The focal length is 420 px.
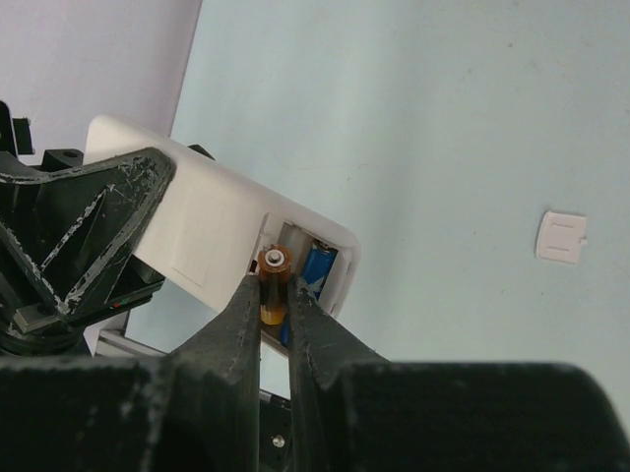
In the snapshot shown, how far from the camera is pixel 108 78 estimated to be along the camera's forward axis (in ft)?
2.25

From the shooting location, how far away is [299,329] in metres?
0.10

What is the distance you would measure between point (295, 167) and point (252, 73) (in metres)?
0.20

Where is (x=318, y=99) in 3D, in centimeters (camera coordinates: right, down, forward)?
(0.3, -19.3, 60.2)

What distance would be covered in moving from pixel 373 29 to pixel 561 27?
221mm

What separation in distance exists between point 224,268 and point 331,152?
0.44m

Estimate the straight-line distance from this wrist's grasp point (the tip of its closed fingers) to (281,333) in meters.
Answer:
0.02

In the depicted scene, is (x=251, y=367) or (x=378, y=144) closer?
(x=251, y=367)

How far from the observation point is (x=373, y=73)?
1.870ft

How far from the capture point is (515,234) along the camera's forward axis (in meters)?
0.46

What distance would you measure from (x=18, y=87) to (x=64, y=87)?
70 mm

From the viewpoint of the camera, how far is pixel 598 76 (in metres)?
0.45

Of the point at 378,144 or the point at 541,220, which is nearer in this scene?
the point at 541,220

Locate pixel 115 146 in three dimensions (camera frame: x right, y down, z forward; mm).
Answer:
(-85, -38, 172)

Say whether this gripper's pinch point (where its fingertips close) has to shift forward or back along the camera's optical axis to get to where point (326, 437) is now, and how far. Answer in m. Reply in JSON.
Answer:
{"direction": "back", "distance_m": 0.096}

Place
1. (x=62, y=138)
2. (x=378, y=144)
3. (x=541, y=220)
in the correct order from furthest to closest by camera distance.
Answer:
(x=62, y=138) > (x=378, y=144) > (x=541, y=220)

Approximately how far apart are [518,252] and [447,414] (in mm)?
461

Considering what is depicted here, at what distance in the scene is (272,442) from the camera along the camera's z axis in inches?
20.52

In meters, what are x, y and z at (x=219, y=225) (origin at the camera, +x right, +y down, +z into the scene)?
(-0.036, -0.004, 0.157)

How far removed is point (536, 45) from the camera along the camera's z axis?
0.48 meters

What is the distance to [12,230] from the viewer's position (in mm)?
179

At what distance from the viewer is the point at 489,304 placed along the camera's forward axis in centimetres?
45.2

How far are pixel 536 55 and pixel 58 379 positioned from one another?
21.98 inches

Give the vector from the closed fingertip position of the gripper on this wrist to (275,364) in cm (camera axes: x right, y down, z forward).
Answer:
(-3.9, 15.1, 40.5)

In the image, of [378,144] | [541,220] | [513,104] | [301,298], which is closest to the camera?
[301,298]

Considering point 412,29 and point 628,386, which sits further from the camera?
point 412,29

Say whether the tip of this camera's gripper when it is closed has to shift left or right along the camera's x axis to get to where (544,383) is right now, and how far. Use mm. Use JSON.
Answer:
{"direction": "right", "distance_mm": 32}
